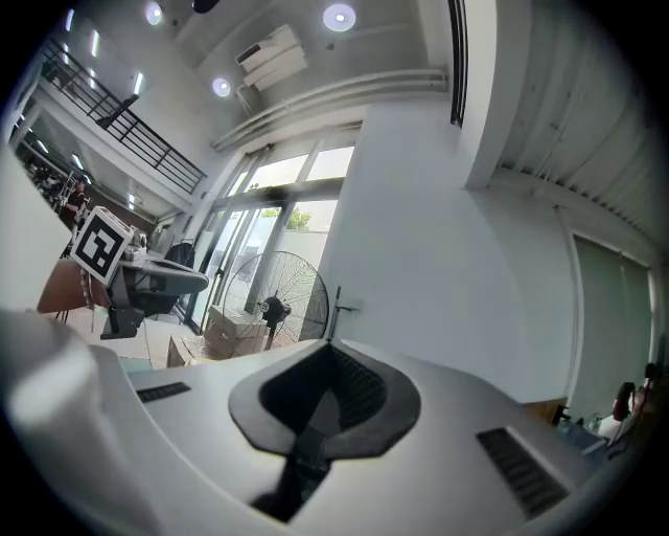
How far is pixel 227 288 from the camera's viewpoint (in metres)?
2.109

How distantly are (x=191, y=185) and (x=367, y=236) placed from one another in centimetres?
579.0

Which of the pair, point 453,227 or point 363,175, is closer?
point 453,227

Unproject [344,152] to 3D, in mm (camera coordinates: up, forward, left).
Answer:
(1891, 2381, -236)

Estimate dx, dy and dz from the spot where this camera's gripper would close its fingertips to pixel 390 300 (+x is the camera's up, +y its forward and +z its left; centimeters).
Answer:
(-21.4, 93.8, -42.3)

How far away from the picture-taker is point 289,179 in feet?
8.568

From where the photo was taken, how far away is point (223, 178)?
11.832ft

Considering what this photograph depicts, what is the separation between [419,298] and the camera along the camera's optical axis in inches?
38.40

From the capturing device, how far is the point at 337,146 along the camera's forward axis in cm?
254.0

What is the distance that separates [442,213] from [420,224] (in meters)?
0.226

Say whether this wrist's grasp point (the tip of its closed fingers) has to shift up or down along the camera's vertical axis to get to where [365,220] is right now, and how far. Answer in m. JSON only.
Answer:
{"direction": "up", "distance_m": 0.423}

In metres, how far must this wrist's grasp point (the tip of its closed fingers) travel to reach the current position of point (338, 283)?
1.127

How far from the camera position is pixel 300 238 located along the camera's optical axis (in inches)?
79.26

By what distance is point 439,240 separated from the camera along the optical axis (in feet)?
3.439

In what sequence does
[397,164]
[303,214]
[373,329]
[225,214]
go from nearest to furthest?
[373,329] → [397,164] → [303,214] → [225,214]

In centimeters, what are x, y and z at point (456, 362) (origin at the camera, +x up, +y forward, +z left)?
(-63.6, 74.6, -79.9)

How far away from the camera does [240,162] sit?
396.2 centimetres

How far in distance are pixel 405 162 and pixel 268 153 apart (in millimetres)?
3703

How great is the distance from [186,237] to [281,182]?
2.703m

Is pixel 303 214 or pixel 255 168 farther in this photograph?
pixel 255 168

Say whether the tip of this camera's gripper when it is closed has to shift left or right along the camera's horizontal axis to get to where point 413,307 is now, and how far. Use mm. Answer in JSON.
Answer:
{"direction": "right", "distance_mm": 565}

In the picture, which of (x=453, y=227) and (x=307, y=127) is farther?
(x=307, y=127)

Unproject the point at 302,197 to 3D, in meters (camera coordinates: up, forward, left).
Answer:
(0.987, 2.266, 0.423)

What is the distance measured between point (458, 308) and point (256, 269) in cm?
221.7

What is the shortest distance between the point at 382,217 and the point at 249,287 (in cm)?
184.0

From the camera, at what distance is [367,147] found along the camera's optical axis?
66.52 inches

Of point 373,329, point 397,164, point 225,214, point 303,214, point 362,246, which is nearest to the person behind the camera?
point 373,329
